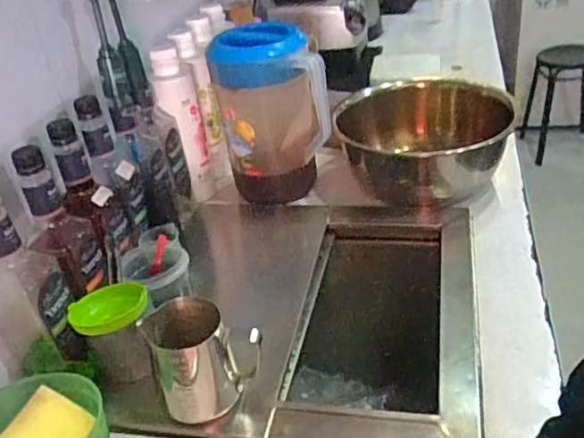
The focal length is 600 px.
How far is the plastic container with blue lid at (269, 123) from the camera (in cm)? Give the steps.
Endpoints: (256, 22), (297, 200)
Actual size ≈ 29.0 cm
Apparent size = √((297 - 256)² + (200 - 22)²) = 183 px
Depth = focal length · actual size / apparent size = 600 · 29.0 / 183 = 95.1 cm
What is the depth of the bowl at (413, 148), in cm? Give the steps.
Endpoints: (333, 125), (514, 125)
Actual size ≈ 30.2 cm
Apparent size = 514 - 333 = 181 px
Depth = focal length · actual size / apparent size = 600 · 30.2 / 181 = 100.1 cm
